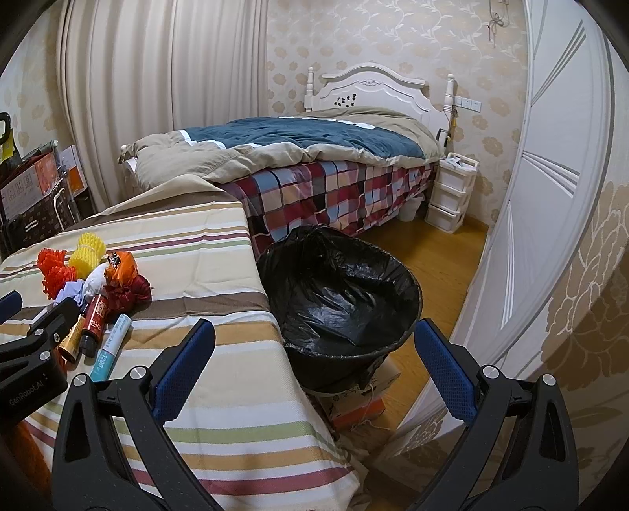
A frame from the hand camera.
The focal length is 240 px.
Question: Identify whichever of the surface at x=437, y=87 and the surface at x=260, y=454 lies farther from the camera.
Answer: surface at x=437, y=87

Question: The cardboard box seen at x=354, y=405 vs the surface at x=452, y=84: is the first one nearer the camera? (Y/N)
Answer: Y.

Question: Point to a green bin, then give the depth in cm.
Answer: Not in the image.

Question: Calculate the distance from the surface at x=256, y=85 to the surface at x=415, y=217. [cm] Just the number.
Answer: 203.9

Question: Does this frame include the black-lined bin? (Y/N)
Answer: Y.

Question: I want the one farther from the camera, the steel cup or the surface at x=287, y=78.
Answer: Not in frame.

